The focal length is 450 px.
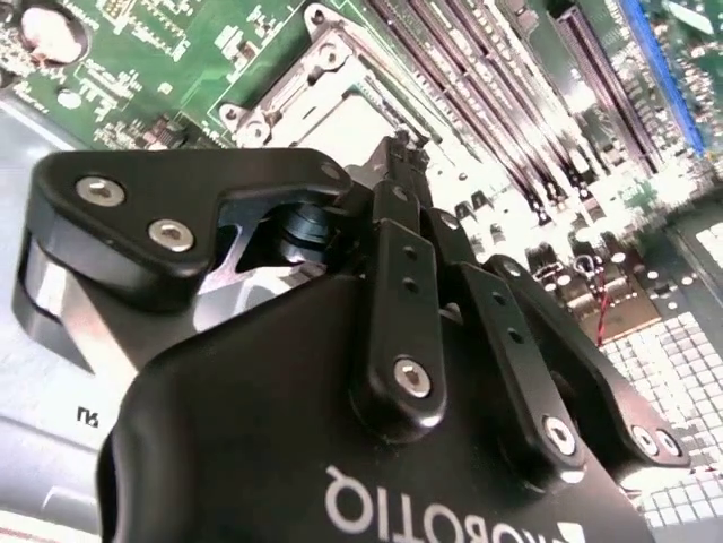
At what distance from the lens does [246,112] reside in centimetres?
19.1

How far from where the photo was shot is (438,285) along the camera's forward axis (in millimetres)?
117

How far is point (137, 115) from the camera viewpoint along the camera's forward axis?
0.642 feet

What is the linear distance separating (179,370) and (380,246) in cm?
5.1

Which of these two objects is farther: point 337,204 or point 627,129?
point 627,129

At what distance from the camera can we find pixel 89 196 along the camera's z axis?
0.243 ft

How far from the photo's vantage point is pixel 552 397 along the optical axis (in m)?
0.08

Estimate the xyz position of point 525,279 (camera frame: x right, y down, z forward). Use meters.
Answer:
(0.048, 0.003, 0.130)

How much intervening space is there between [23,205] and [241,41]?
10.7 centimetres

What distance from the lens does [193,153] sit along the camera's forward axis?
0.10 metres

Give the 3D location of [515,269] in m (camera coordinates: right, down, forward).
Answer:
(0.047, 0.000, 0.134)

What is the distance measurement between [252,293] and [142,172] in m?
0.17

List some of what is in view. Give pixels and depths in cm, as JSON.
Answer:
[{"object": "socket", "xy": [340, 108], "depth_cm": 18.3}]

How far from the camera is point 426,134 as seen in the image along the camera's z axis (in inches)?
7.63

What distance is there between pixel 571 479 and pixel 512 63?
154 mm

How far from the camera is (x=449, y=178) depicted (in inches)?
8.24

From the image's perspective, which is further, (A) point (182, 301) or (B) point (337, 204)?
(B) point (337, 204)
